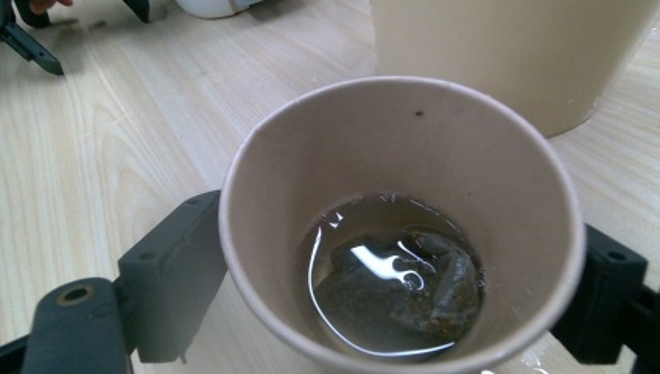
depth reading for the tea bag at x=421, y=284 = 4.1 inches
the spot at pixel x=397, y=209 minus the spot at pixel x=380, y=312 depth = 0.8 inches
less depth (the spot at pixel x=35, y=24 vs the spot at pixel x=405, y=120) = the spot at pixel x=405, y=120
